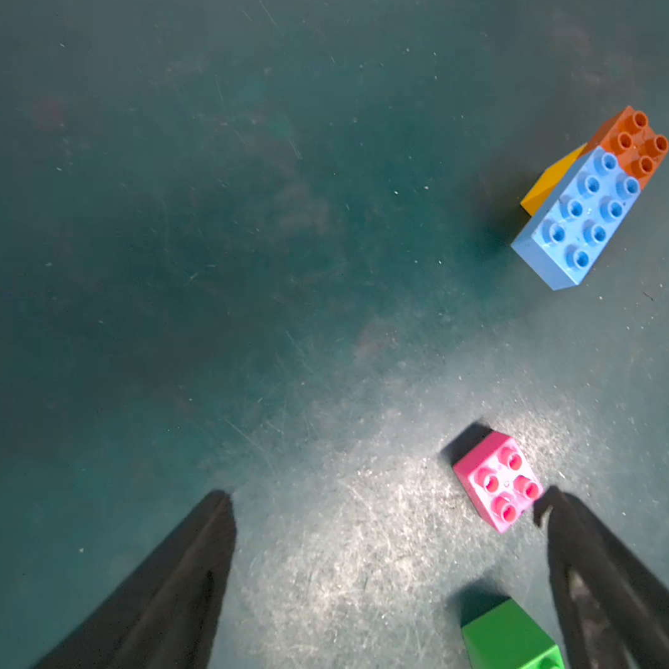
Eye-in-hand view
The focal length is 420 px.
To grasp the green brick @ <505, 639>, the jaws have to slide right.
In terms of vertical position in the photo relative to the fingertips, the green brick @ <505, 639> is further down.
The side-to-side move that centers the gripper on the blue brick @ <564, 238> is 7.8 centimeters to the right.
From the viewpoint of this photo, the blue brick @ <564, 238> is 18.8 centimeters away.
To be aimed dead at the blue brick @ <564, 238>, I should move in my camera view up.
